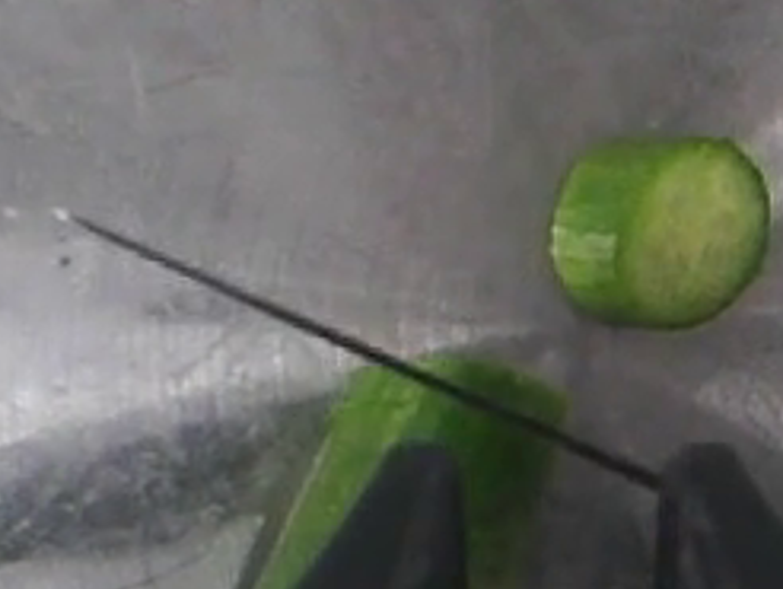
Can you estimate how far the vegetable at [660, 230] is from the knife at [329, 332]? 3.9 cm
